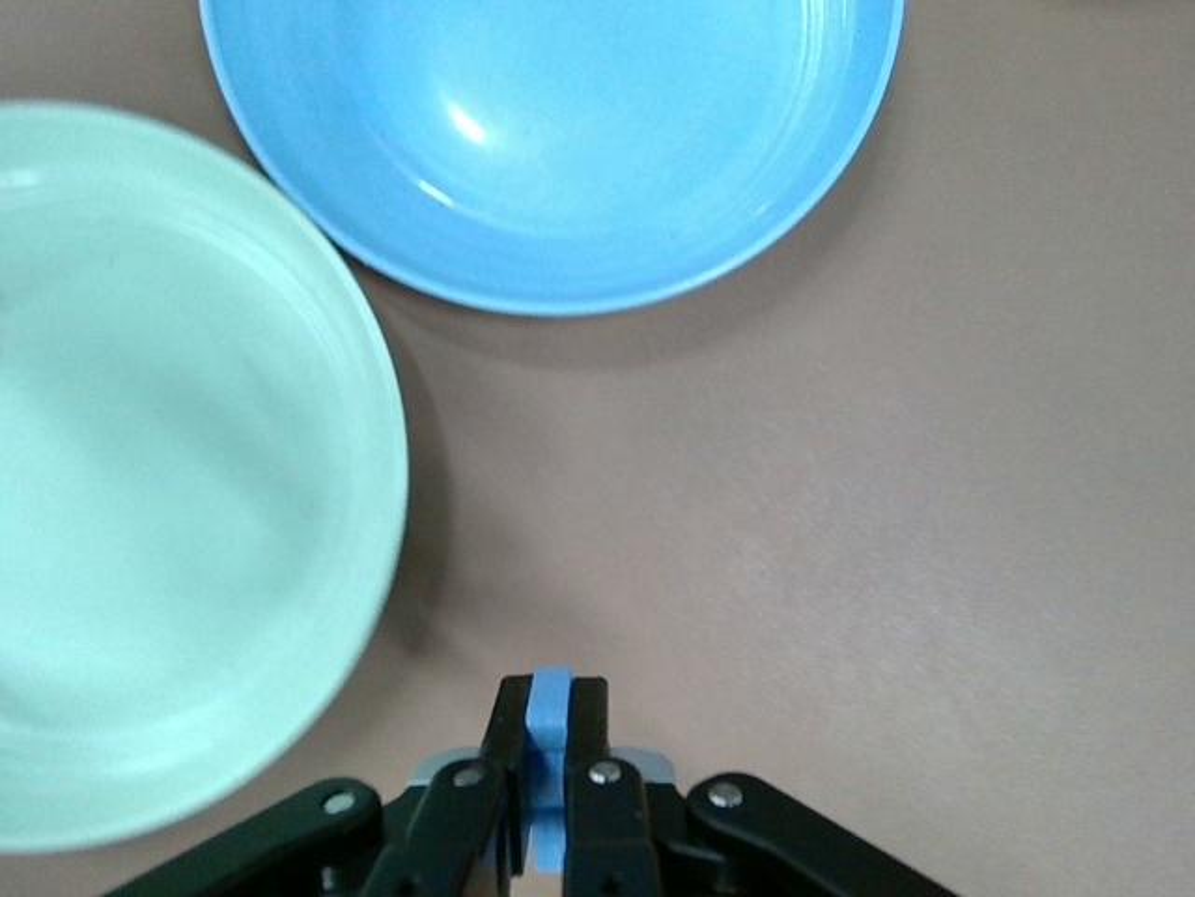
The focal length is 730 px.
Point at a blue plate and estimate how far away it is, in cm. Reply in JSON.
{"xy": [559, 131], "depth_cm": 22.2}
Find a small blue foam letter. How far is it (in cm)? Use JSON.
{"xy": [548, 750], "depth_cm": 13.3}
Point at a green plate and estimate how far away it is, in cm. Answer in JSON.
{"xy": [168, 486], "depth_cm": 21.3}
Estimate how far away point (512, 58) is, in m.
0.222
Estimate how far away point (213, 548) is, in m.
0.213
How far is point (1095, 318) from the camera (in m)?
0.231
